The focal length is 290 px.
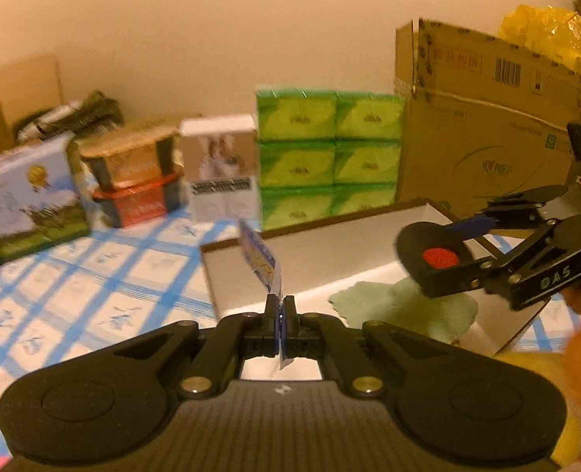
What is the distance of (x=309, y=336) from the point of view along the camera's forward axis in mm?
98

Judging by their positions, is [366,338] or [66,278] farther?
[66,278]

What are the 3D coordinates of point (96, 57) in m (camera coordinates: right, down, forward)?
(-0.896, -0.824, 0.940)

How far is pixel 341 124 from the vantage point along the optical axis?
46.1 centimetres

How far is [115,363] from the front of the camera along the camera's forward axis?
0.059 meters

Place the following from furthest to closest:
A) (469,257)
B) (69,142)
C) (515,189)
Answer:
(515,189) > (69,142) > (469,257)

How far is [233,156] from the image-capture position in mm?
487

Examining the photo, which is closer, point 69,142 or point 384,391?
point 384,391

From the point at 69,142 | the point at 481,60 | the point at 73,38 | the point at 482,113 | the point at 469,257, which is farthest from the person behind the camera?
the point at 73,38

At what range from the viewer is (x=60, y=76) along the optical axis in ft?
3.296

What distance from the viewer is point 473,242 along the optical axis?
1.120 feet

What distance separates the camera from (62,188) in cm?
42.9

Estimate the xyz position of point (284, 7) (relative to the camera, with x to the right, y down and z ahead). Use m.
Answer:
(-0.017, -0.784, 0.777)

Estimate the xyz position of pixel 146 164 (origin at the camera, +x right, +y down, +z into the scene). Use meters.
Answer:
(-0.271, -0.135, 0.493)

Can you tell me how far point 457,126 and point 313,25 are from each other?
67.7 cm

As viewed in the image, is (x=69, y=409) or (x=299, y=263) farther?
(x=299, y=263)

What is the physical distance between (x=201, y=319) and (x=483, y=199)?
55.4 cm

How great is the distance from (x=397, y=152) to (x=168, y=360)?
0.525m

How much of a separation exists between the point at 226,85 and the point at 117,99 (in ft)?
1.826

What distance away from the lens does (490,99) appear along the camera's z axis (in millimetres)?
380

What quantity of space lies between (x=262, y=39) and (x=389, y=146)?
27.57 inches

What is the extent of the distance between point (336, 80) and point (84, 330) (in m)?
1.006

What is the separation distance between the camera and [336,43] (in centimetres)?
82.8
